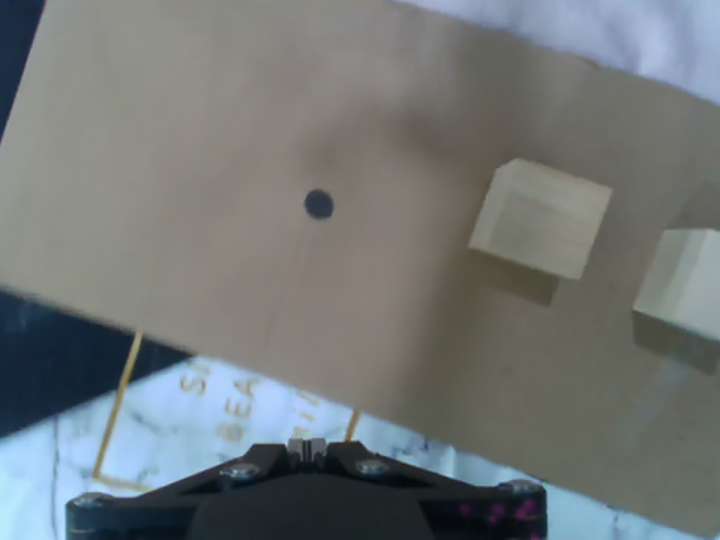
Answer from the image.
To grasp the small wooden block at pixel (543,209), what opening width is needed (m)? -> I'd estimate 0.072 meters.
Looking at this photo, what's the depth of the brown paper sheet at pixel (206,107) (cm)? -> That's 48.2 centimeters.
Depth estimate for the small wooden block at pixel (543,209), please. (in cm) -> It's 42.0 centimeters away.
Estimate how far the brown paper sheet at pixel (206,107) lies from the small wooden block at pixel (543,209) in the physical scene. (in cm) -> approx 24.1 centimeters
